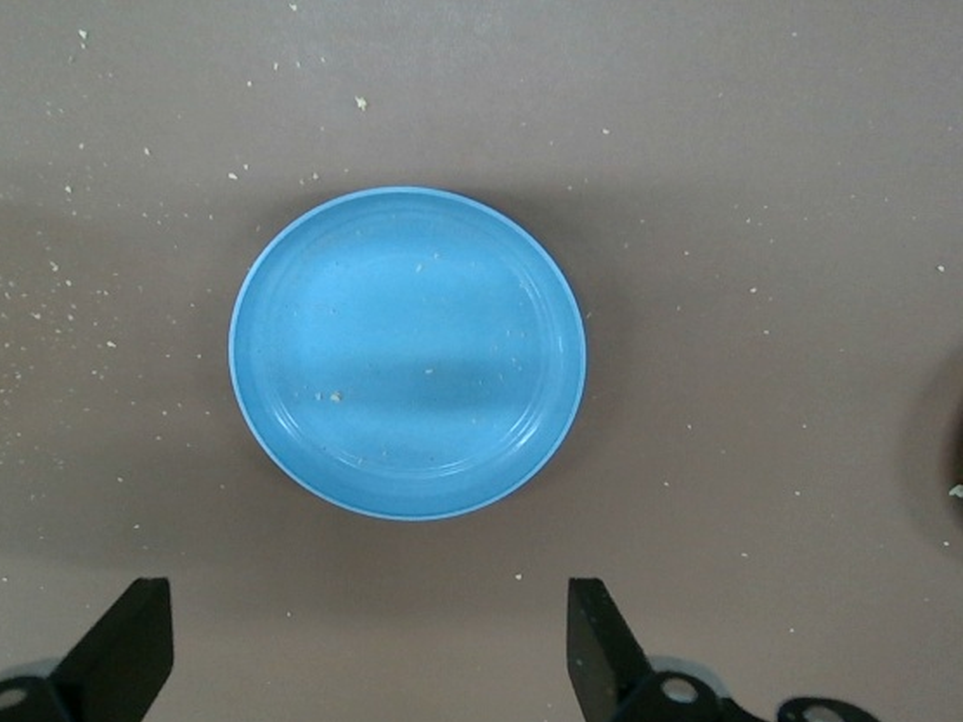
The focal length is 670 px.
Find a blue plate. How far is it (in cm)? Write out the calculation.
Pixel: (406, 340)
Edges: (231, 353), (584, 353)
Size in the image = 584 - 231 = 353 px
True size ≈ 19.8 cm
Depth = focal length · true size / size in the image = 670 · 19.8 / 353 = 37.6 cm
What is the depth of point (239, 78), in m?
0.352
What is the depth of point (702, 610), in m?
0.454
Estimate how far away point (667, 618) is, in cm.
45.6
